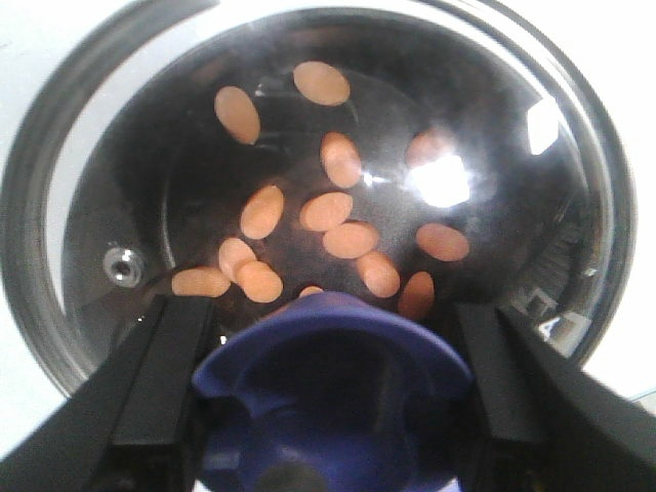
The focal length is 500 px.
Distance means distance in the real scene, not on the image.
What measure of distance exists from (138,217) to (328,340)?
15.9 centimetres

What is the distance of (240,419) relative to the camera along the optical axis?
92 millimetres

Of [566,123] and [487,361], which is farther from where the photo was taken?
[566,123]

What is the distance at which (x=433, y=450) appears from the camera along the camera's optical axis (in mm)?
91

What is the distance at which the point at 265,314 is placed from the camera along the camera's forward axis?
0.795 feet

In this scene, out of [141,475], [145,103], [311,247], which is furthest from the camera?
[311,247]

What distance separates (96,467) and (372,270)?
18.8cm

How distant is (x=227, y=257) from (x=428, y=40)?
0.436ft

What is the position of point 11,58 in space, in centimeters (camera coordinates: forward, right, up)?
(21.6, -13.5, 7.0)

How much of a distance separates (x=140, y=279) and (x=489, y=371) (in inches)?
7.01

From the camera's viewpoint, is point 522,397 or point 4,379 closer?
point 522,397

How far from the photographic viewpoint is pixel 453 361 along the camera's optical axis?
8.8cm

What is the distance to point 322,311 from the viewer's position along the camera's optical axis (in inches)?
3.42

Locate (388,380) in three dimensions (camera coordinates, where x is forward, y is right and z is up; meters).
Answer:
(0.091, 0.011, -0.028)

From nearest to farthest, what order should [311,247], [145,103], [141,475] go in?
[141,475] < [145,103] < [311,247]

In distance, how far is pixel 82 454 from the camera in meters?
0.069

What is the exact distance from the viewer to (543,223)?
0.239 meters

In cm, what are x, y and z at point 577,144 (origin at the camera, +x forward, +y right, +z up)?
(22.7, 11.1, 3.6)

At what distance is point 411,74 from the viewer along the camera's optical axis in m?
0.227

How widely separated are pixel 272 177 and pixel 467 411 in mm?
163

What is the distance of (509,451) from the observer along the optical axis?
79 mm

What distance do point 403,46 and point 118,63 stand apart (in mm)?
124

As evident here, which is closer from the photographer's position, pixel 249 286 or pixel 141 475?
pixel 141 475
